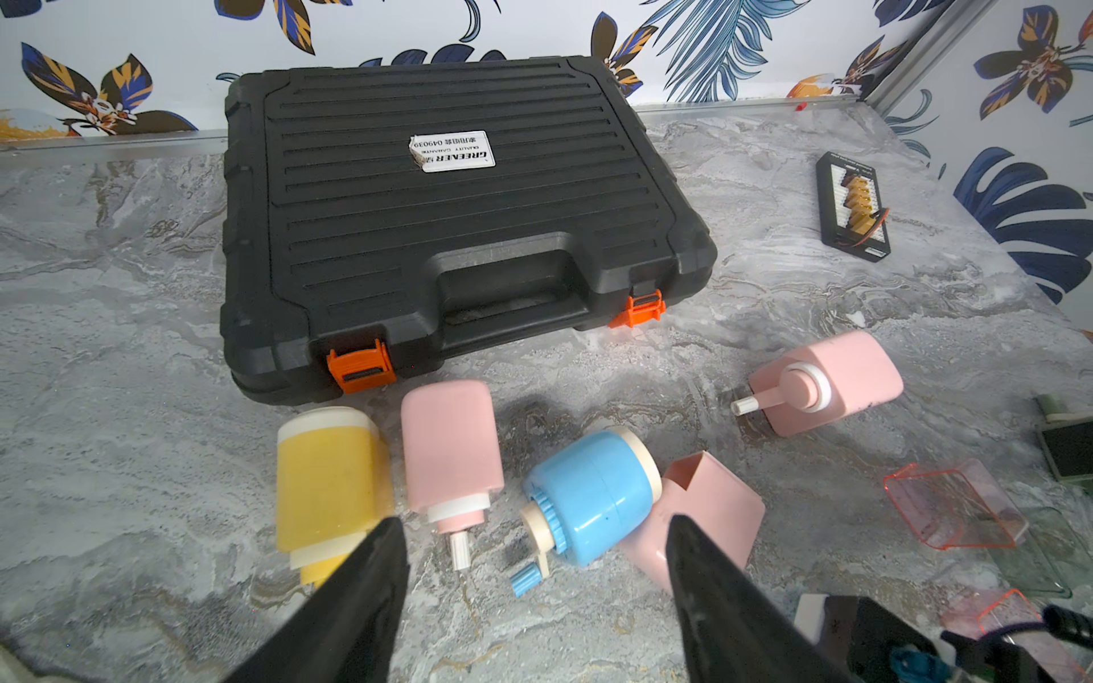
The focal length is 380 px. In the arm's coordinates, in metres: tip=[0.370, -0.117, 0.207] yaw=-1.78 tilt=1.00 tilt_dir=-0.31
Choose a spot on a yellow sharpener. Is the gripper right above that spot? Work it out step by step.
Yellow sharpener: pixel (329, 480)
Where the gripper would land: (493, 552)
Error right in the image ≈ -0.090 m
Error up in the image ≈ 0.029 m
Image right, in the arm's axes = (cos(yaw), sin(yaw)) = (cos(-1.78), sin(-1.78)) = (-0.208, -0.978)
Image up, in the arm's axes = (-sin(yaw), cos(yaw)) = (0.978, -0.208)
Move = error right × image right + error up × image up = -0.090 × (-0.208, -0.978) + 0.029 × (0.978, -0.208) = (0.047, 0.082) m
Target = tip + move = (0.370, -0.117) + (0.047, 0.082) = (0.417, -0.035) m
Length of the move = √(0.047² + 0.082²) = 0.095 m
Lined up (within 0.02 m)? 0.095 ≥ 0.02, so no
